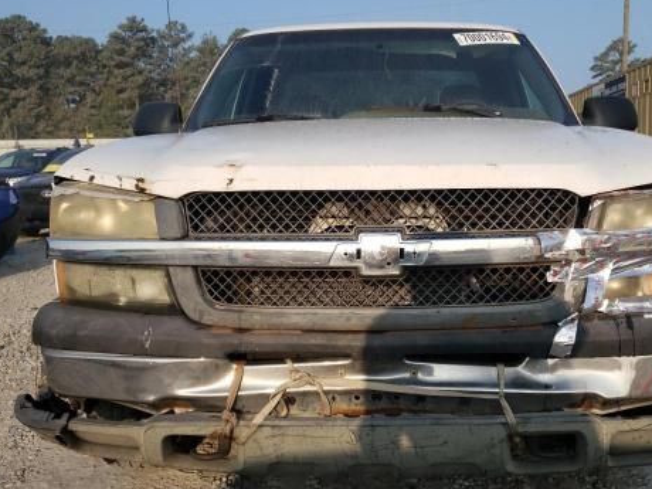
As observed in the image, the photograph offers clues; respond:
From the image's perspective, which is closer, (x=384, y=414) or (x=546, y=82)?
(x=384, y=414)

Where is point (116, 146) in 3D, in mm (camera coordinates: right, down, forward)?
(-783, -366, 2894)

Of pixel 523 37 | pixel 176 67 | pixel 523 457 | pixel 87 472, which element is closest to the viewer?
pixel 523 457

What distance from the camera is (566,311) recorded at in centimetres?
218

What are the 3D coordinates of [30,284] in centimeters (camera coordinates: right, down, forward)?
(-310, 42, 813)

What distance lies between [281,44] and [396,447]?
244 cm

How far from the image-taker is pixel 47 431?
243cm

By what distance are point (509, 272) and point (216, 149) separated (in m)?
1.04

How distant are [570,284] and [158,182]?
1281 millimetres

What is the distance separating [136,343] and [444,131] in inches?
50.3

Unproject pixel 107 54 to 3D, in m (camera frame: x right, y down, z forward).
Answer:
(-17.12, -14.88, 60.67)

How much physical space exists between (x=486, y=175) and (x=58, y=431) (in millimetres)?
1543

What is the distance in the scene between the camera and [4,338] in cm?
574

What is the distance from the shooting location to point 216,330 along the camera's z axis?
2.26 meters

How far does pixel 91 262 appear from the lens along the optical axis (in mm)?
2405

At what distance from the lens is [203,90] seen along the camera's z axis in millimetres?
3831

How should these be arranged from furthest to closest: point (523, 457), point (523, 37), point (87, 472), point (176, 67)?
point (176, 67) → point (523, 37) → point (87, 472) → point (523, 457)

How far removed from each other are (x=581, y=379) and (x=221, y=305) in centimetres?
109

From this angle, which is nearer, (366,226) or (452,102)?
(366,226)

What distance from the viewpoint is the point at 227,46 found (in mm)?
4188

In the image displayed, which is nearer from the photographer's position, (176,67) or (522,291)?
(522,291)

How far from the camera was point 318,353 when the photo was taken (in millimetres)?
2196

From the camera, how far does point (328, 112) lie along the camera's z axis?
11.3ft
